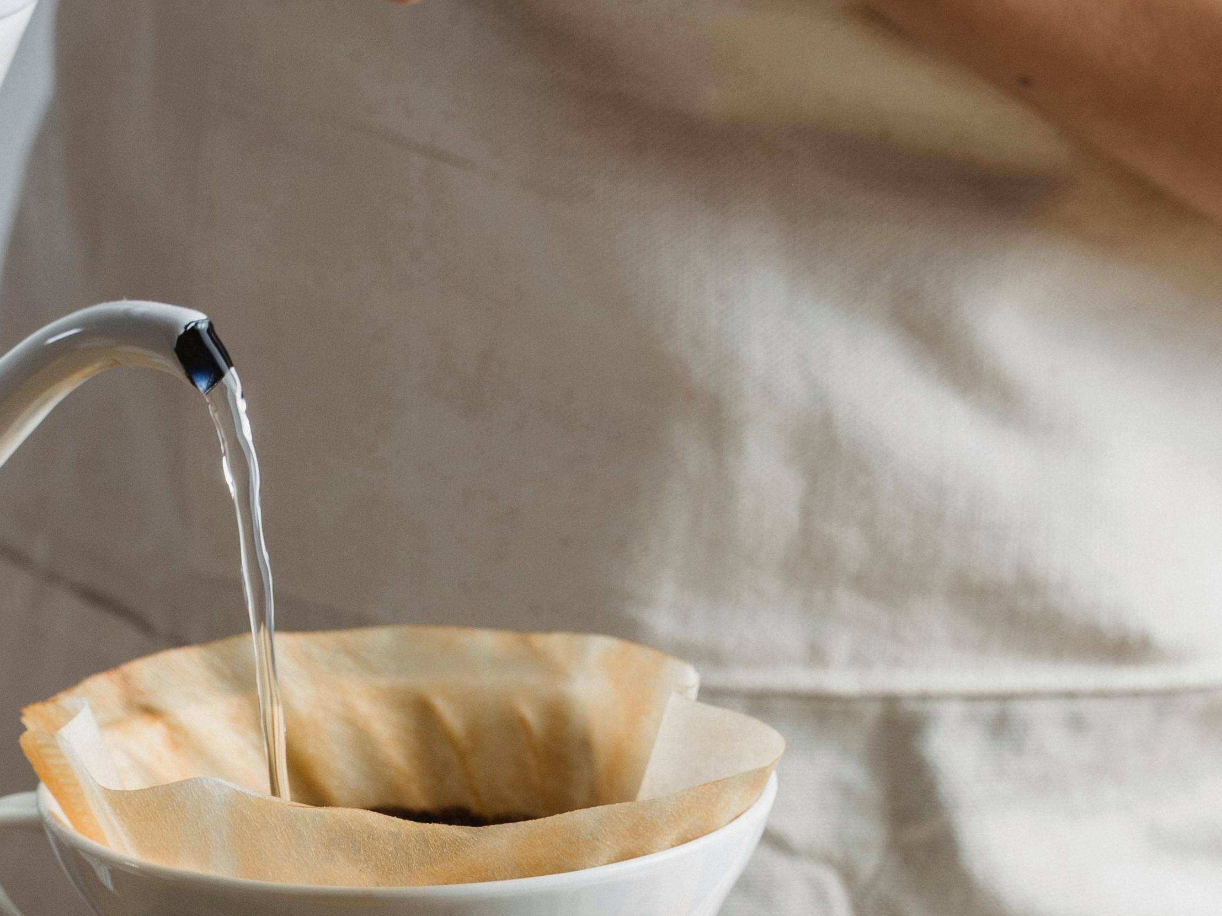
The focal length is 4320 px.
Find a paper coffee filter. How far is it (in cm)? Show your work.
Location: (400, 755)
Opposite edges: (30, 755), (777, 748)
Size in pixels = sqrt((777 - 30)^2 + (755 - 748)^2) = 747 px
Real size: about 12.6 cm
Distance = focal length * real size / size in pixels = 4320 * 12.6 / 747 = 72.9 cm
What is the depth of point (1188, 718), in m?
0.971
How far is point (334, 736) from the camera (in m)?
0.741
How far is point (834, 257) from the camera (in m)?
0.935
